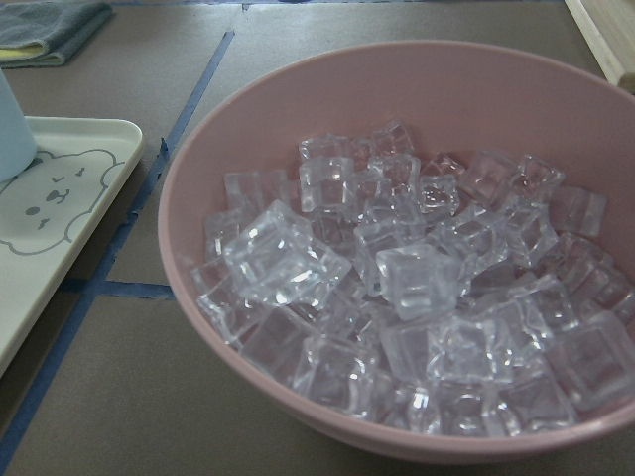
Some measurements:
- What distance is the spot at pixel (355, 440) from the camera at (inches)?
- 4.7 inches
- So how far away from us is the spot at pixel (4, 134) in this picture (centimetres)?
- 31.8 centimetres
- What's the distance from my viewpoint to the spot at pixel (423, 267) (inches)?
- 7.1 inches
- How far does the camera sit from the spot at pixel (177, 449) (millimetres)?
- 204 millimetres
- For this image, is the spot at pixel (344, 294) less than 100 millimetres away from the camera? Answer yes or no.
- no
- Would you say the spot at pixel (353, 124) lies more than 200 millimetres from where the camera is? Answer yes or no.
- yes
